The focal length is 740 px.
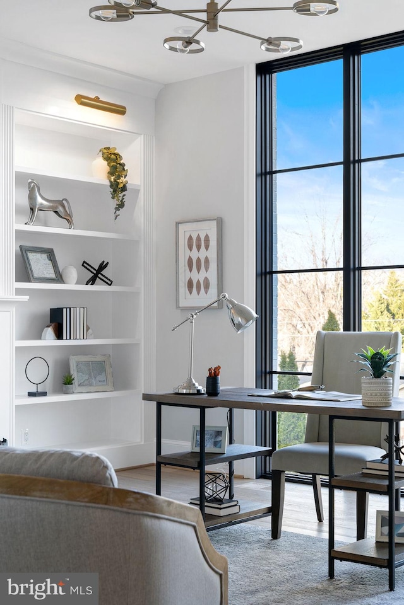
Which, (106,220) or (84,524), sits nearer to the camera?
(84,524)

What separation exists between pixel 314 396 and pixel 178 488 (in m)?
1.89

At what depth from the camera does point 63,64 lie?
547 centimetres

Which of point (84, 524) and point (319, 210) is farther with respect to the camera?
point (319, 210)

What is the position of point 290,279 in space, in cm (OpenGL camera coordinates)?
(65, 17, -547)

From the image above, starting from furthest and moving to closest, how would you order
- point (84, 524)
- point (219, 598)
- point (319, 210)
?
point (319, 210) > point (219, 598) > point (84, 524)

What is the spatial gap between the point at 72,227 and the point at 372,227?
2.24 metres

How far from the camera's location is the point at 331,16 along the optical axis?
462 cm

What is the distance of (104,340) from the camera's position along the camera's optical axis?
5781 millimetres

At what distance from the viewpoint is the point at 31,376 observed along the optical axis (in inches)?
221

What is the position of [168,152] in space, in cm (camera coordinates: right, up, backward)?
(-27, 124, -609)

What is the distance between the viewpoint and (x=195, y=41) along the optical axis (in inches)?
138

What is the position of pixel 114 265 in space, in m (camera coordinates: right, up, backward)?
(-0.73, 0.31, -6.23)

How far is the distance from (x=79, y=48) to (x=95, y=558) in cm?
440

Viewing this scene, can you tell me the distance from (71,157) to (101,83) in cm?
64

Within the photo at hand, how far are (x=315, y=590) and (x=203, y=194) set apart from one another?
3.48 m

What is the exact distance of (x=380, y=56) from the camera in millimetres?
5043

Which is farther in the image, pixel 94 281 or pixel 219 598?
pixel 94 281

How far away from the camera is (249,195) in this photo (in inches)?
219

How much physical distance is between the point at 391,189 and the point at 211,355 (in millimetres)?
1844

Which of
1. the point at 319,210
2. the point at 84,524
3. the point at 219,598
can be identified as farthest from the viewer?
the point at 319,210

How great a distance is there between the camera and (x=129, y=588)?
5.15 ft

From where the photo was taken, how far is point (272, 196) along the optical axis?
5.55 meters
